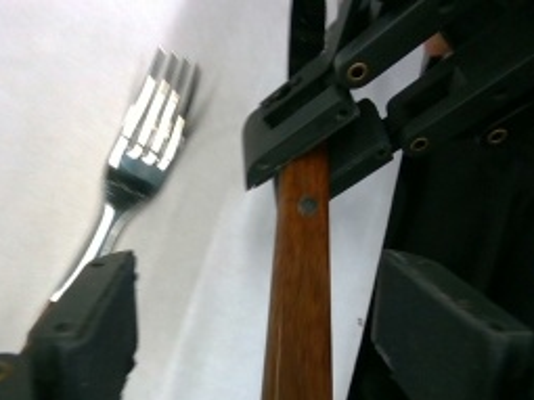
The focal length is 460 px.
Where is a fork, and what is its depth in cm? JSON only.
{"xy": [149, 141], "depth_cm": 18.8}
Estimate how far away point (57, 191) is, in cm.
18.0
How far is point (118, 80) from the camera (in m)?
0.193
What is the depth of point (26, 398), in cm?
6.1
